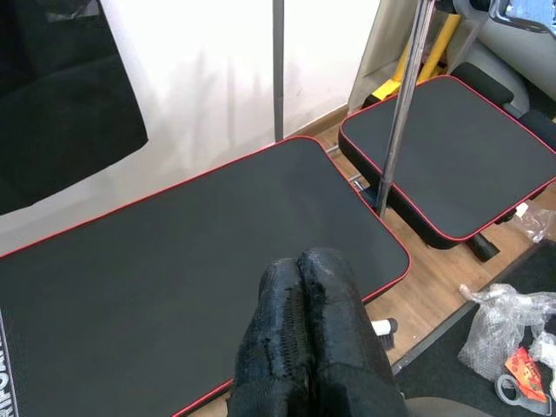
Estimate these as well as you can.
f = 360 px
Prompt: What's the distance from my viewpoint to point (202, 101)?
Response: 78.9 centimetres

Prompt: depth from camera for point (415, 181)
Response: 54.2 centimetres

Prompt: Now find how far point (173, 373) is from point (202, 101).
Response: 59.3 centimetres

Prompt: depth from camera for point (388, 321)
Response: 76.8 centimetres

Prompt: i need the depth for point (375, 52)
Response: 125.1 centimetres

Prompt: point (173, 373) vs point (338, 238), which is further away
Response: point (338, 238)

Prompt: What is the depth value of point (392, 172)?
Response: 52.7 centimetres

